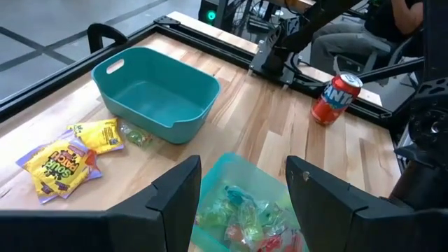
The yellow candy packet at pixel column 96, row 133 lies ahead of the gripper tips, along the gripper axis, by 10 in.
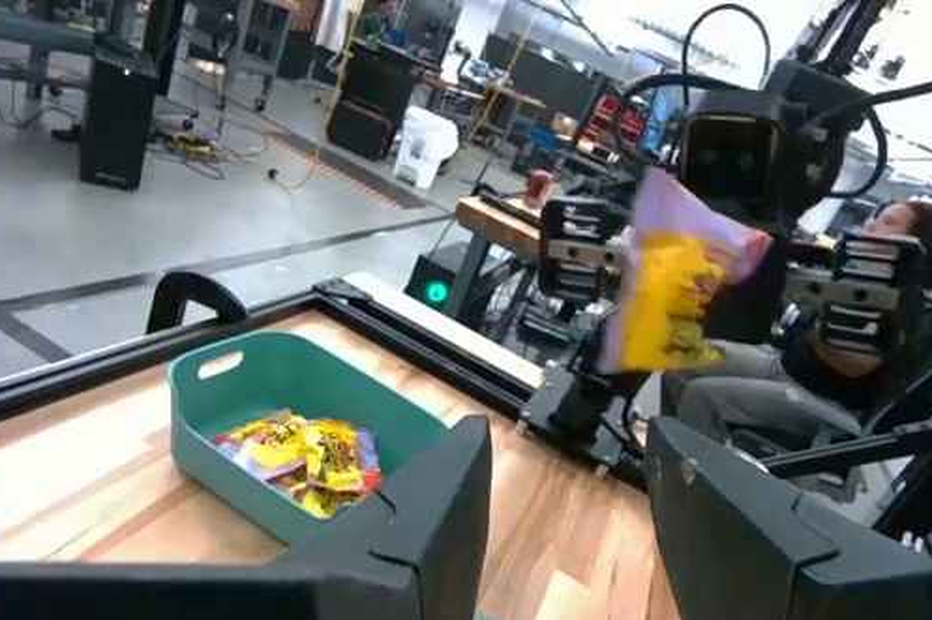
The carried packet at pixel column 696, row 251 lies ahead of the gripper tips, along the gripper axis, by 5 in.
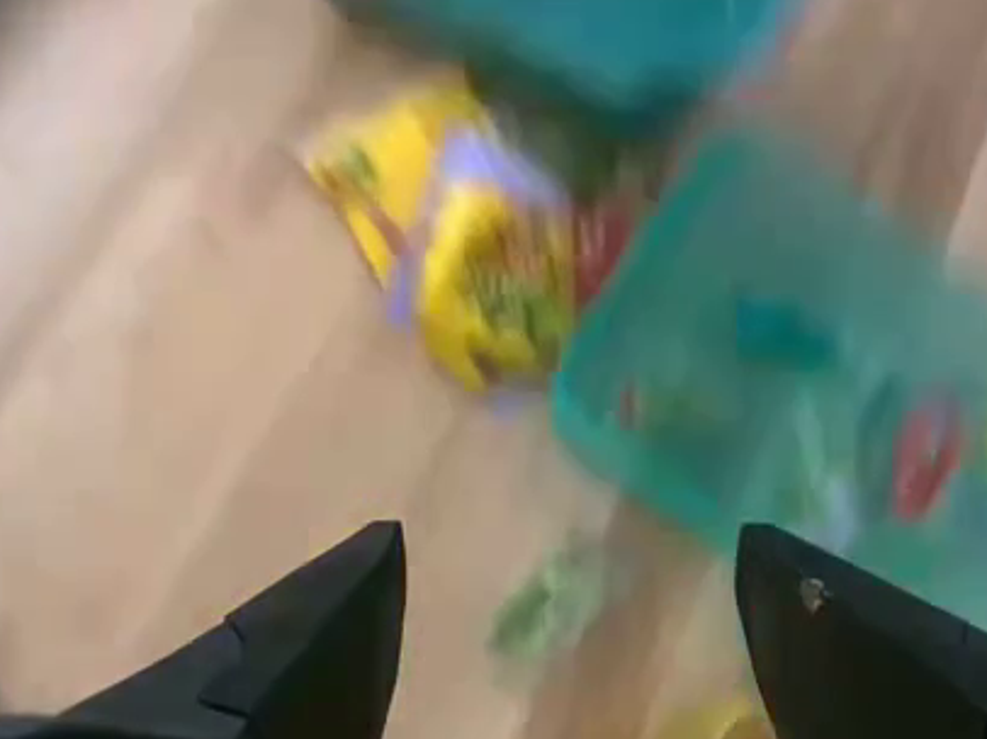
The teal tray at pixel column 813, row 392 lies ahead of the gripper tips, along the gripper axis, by 8 in.
